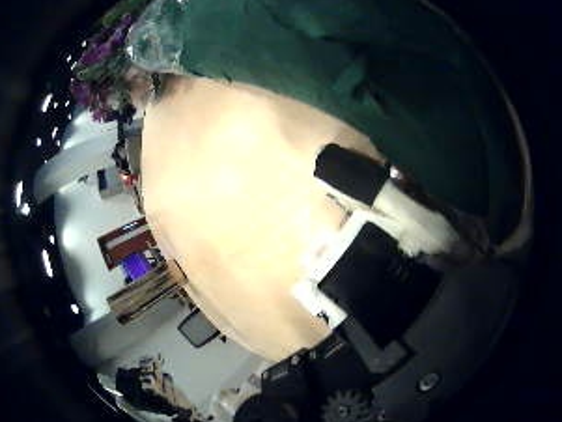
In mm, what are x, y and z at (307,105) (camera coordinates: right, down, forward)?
(13, -51, 58)

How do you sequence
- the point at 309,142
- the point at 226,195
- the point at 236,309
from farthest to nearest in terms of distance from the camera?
the point at 236,309 > the point at 226,195 > the point at 309,142

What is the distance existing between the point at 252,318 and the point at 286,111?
0.880 ft

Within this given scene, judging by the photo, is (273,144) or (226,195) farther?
(226,195)

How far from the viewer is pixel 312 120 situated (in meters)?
0.060

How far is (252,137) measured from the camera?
0.080 metres

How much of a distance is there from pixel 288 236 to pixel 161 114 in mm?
249

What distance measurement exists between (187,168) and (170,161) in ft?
0.186

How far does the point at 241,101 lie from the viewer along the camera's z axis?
0.074 meters

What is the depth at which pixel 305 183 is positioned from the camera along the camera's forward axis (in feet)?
0.244

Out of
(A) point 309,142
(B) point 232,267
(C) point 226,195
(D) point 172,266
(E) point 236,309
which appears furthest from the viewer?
(D) point 172,266

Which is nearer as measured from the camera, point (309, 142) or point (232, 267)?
point (309, 142)

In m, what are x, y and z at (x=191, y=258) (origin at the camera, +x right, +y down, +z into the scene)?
(-0.181, 0.098, 0.248)

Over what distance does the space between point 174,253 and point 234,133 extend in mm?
418

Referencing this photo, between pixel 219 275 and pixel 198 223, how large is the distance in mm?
87

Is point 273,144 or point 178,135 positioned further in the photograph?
point 178,135

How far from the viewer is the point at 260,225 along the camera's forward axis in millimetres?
103

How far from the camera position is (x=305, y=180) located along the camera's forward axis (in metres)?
0.074

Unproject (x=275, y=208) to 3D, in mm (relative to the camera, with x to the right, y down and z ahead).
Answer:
(-4, -2, 90)

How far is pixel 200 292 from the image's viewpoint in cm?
34.2

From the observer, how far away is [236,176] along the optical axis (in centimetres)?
9.9

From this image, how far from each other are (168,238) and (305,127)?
16.57 inches

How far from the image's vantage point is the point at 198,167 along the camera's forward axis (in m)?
0.121
